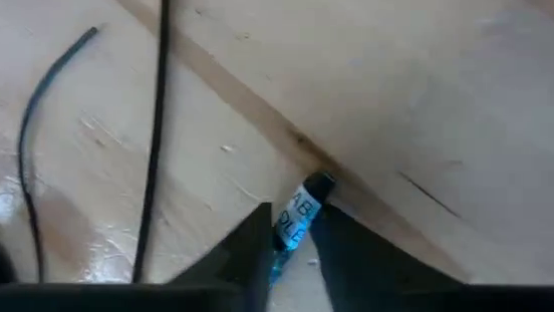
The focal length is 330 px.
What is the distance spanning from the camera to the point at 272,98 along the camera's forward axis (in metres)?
0.085

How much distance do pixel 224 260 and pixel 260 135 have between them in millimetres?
36

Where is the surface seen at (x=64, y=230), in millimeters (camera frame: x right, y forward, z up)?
(-74, 110, -26)

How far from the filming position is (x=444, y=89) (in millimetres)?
75

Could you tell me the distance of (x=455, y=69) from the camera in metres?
0.074

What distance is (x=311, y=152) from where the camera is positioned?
0.086 metres

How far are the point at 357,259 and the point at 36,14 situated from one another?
11.8 cm

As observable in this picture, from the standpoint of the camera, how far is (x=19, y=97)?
0.105 m

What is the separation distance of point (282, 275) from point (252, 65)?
0.059 m

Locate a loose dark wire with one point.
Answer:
(155, 128)

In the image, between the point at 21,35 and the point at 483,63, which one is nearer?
the point at 483,63

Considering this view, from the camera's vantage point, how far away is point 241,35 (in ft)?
0.277

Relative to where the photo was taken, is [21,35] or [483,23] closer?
[483,23]

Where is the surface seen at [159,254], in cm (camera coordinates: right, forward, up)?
(-3.8, 10.4, -3.2)

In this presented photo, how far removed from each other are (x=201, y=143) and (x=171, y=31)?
3.2 cm

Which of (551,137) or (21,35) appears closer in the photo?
(551,137)

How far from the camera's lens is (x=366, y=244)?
0.074 metres

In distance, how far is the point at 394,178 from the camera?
0.267 ft
